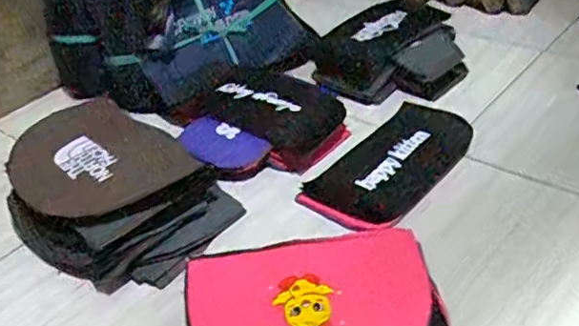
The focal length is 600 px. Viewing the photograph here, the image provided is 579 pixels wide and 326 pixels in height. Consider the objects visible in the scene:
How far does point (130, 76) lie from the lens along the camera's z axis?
3.901ft

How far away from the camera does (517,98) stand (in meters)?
1.11

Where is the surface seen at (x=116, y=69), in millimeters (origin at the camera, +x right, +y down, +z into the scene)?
(-341, -186, 1179)

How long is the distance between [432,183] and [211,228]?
344 millimetres

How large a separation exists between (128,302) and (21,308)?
0.15m

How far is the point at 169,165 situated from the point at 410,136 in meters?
0.41

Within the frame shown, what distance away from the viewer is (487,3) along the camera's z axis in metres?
1.44

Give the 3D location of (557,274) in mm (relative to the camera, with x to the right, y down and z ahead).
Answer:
(337, 140, 748)

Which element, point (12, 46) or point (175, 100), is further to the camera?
point (175, 100)

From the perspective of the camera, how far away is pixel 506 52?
1249 mm

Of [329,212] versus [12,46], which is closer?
[329,212]

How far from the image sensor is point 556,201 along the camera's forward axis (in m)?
0.86

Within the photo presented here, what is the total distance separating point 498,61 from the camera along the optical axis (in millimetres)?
1221

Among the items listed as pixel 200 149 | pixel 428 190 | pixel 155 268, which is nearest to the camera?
pixel 155 268

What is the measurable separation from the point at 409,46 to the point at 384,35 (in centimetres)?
5.6

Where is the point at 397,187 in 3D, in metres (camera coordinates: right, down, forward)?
(0.164, 0.037, 0.906)

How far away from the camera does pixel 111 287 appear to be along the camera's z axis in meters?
0.82

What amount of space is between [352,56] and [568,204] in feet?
1.73

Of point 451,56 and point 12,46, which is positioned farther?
point 451,56

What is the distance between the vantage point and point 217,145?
1.00m

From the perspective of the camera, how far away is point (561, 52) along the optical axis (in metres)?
1.24

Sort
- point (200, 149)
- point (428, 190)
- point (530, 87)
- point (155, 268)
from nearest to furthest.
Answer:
point (155, 268), point (428, 190), point (200, 149), point (530, 87)

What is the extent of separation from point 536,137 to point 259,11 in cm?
61.5
